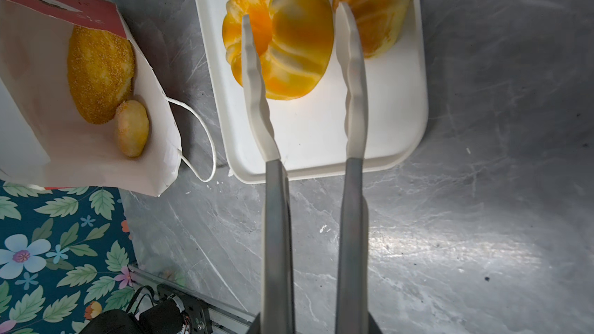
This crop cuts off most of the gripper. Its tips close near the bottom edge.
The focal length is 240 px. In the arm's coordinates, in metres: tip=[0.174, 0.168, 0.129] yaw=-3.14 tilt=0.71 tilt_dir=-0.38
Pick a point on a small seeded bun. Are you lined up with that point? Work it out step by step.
Small seeded bun: at (131, 127)
Going straight down, the gripper lands at: (405, 229)
Offset right in the picture ≈ -0.410 m
Offset up in the picture ≈ 0.077 m
Picture right, in the arm's axes = (cos(yaw), sin(yaw)) = (cos(-3.14), sin(-3.14)) = (-1.000, -0.002)
Picture up, in the arm's axes = (-sin(yaw), cos(yaw)) = (0.002, -1.000)
Move = offset right × picture right + offset up × picture up = -0.410 × (-1.000, -0.002) + 0.077 × (0.002, -1.000) = (0.410, -0.076) m
New position = tip + move = (0.174, 0.168) + (0.410, -0.076) = (0.584, 0.092) m
Length of the move = √(0.410² + (-0.076)²) = 0.417 m
Lined up (within 0.02 m)? 0.417 ≥ 0.02, so no
